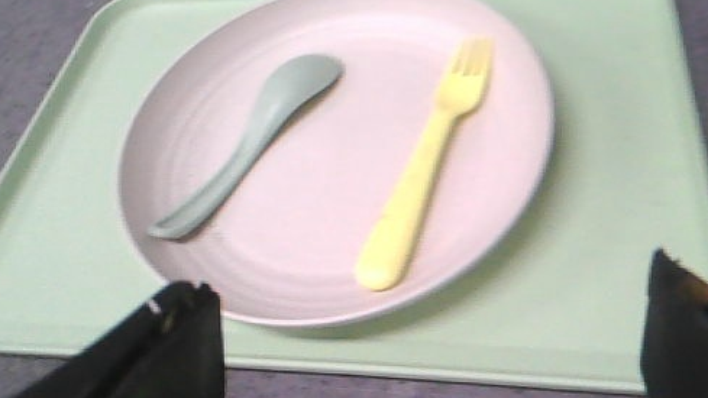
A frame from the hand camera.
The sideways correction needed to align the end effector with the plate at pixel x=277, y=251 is 2.8 inches to the left.
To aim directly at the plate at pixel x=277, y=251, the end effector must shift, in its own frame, down.
